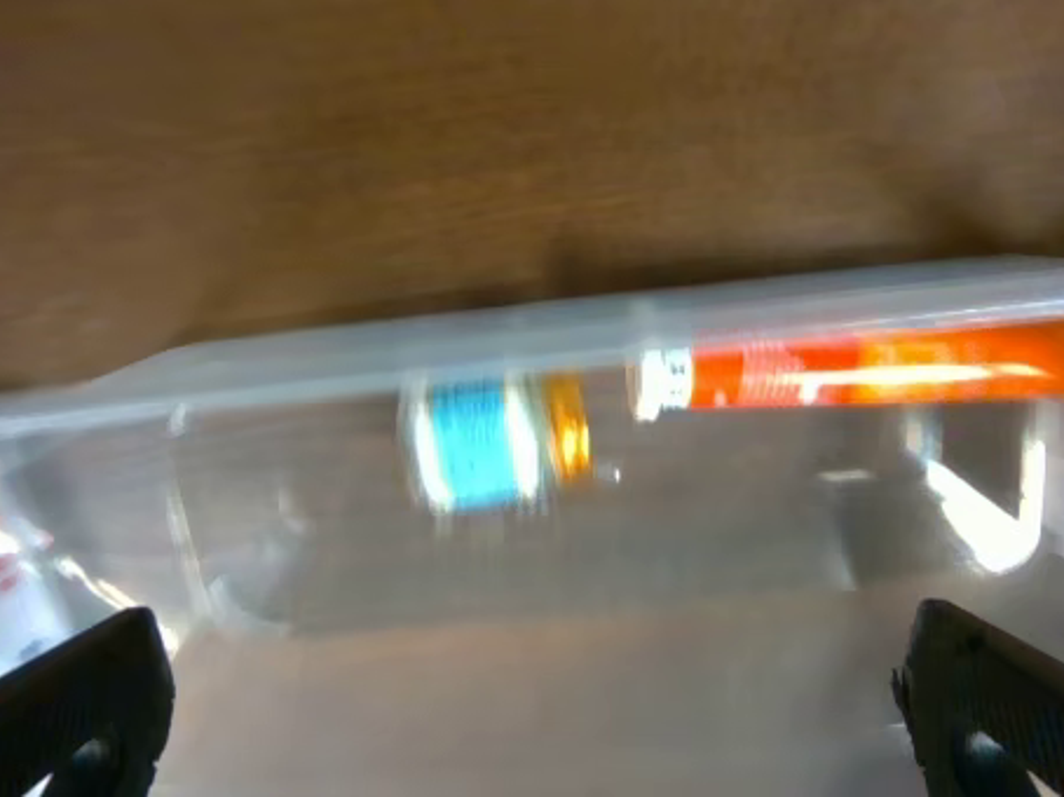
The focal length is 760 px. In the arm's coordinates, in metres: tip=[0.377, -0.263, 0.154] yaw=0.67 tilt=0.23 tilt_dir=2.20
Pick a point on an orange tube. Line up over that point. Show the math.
Orange tube: at (1034, 359)
Spot straight below the gripper: (539, 400)
Offset right in the picture ≈ 0.145 m
Offset up in the picture ≈ 0.010 m
Picture right, in the arm's axes = (cos(yaw), sin(yaw)) = (cos(0.67), sin(0.67)) = (0.784, 0.621)
Picture up, in the arm's axes = (-sin(yaw), cos(yaw)) = (-0.621, 0.784)
Move = offset right × picture right + offset up × picture up = 0.145 × (0.784, 0.621) + 0.010 × (-0.621, 0.784) = (0.107, 0.098) m
Target = tip + move = (0.377, -0.263) + (0.107, 0.098) = (0.484, -0.165) m
Distance to move = √(0.107² + 0.098²) = 0.145 m
Already lined up (within 0.02 m)? 0.145 ≥ 0.02, so no
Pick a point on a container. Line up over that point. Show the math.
Container: at (631, 643)
Spot straight below the gripper: (539, 400)
Offset right in the picture ≈ 0.034 m
Offset up in the picture ≈ -0.105 m
Picture right, in the arm's axes = (cos(yaw), sin(yaw)) = (cos(0.67), sin(0.67)) = (0.784, 0.621)
Picture up, in the arm's axes = (-sin(yaw), cos(yaw)) = (-0.621, 0.784)
Move = offset right × picture right + offset up × picture up = 0.034 × (0.784, 0.621) + (-0.105) × (-0.621, 0.784) = (0.092, -0.061) m
Target = tip + move = (0.377, -0.263) + (0.092, -0.061) = (0.469, -0.324) m
Distance to move = √(0.092² + (-0.061)²) = 0.110 m
Already lined up (within 0.02 m)? 0.110 ≥ 0.02, so no
